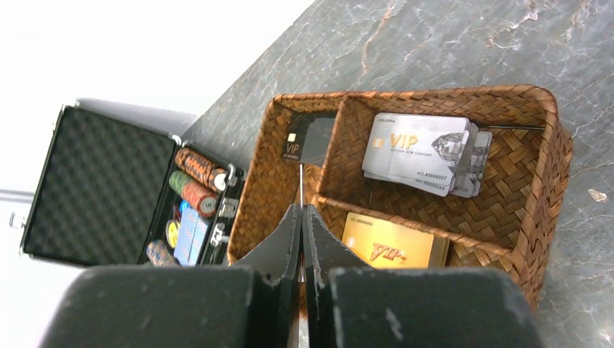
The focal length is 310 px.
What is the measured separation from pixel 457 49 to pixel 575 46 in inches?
3.44

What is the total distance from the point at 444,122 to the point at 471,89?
0.06 metres

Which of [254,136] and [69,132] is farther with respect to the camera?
[69,132]

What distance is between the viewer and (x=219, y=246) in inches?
18.15

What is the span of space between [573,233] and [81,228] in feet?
2.38

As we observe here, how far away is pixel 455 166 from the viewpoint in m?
0.24

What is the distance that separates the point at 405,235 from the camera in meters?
0.26

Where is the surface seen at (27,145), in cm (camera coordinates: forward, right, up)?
(64.4, -57.8, 6.2)

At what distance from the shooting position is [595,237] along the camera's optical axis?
20.0cm

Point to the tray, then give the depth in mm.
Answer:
[434, 93], 214 mm

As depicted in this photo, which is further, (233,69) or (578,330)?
(233,69)

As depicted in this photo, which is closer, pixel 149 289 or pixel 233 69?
pixel 149 289

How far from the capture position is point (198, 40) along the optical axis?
487 mm

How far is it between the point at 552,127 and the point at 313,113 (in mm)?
226

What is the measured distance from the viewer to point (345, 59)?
0.39 metres

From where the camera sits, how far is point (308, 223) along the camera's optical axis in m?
0.11

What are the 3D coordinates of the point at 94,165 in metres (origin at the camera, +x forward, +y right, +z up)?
(0.582, -0.396, 0.018)

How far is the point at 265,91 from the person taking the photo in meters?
0.50
